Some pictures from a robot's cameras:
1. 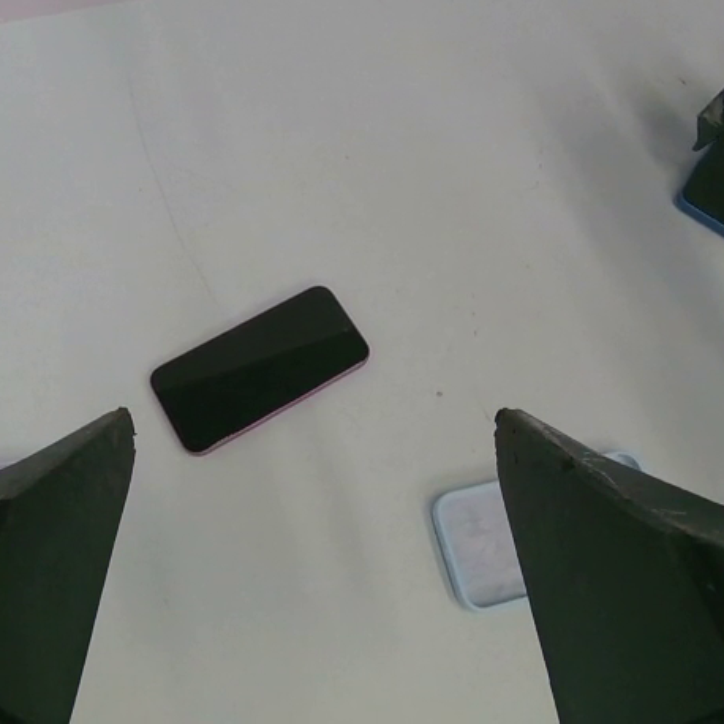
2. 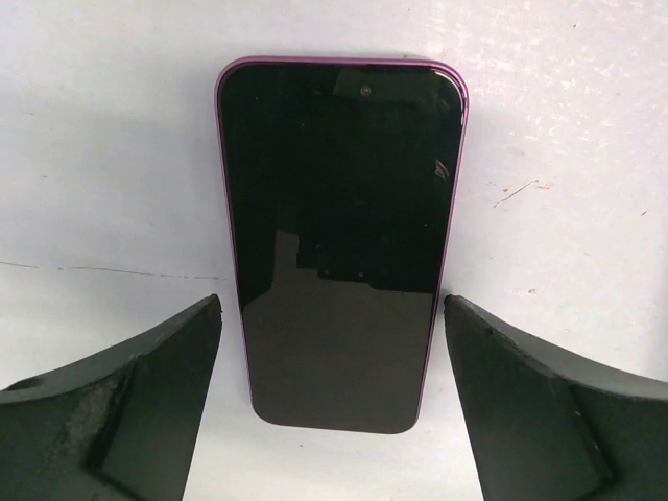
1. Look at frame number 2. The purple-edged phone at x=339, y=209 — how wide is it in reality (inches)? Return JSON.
{"estimate_in": 2.9}
